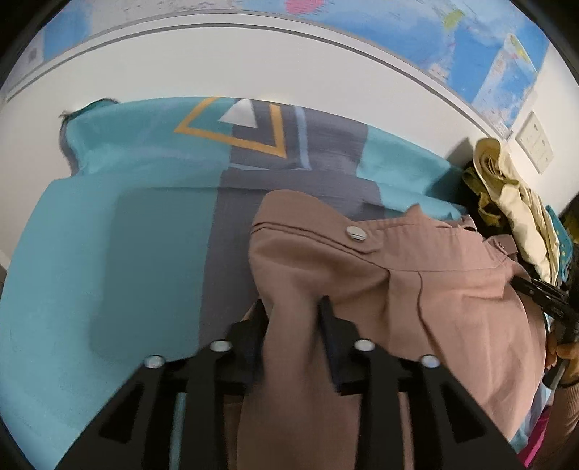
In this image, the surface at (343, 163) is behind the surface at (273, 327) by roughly 179 millimetres.
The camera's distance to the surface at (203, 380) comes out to 57 millimetres.
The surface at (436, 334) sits 118 millimetres from the camera.
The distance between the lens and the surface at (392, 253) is 143 millimetres.
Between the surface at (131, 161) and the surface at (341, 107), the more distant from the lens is the surface at (341, 107).
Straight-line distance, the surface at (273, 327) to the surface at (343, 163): 246 millimetres.
